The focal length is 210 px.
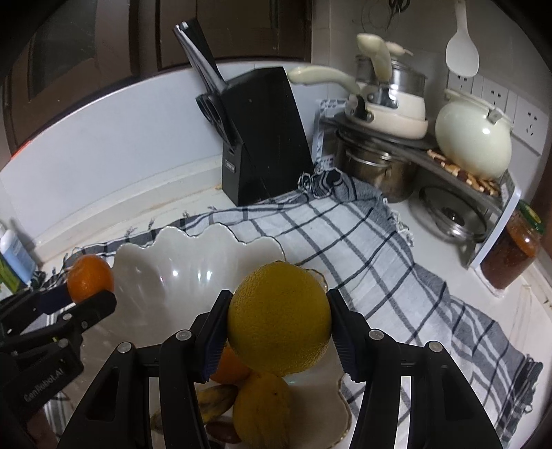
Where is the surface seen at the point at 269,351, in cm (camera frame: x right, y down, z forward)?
(-0.4, 4.8, 8.1)

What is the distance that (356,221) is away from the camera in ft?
1.093

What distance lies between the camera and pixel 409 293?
0.225 meters

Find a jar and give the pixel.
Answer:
(510, 256)

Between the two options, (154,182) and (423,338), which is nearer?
(423,338)

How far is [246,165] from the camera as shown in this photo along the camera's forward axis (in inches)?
12.50

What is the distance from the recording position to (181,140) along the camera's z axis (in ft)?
1.114

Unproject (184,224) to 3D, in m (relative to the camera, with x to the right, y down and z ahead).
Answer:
(-0.153, -0.021, 0.322)

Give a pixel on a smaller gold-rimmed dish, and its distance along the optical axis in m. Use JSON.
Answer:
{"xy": [336, 382], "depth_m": 0.123}

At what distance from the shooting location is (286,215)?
0.350m

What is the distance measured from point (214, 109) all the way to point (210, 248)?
7.76 inches

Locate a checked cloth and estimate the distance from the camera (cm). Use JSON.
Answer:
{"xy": [380, 263], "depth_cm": 26.4}

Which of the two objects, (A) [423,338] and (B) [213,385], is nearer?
(B) [213,385]

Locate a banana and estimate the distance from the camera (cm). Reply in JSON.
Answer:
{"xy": [216, 401], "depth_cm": 12.9}

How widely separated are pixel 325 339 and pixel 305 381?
90mm

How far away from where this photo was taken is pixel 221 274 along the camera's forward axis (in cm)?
22.7

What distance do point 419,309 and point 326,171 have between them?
0.290 meters

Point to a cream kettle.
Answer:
(472, 138)

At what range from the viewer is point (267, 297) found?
0.091 metres

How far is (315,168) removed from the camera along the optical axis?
391 millimetres

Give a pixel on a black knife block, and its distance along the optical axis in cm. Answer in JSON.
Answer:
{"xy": [264, 138], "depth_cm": 29.9}

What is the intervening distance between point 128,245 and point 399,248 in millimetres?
357

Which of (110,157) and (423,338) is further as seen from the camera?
(110,157)
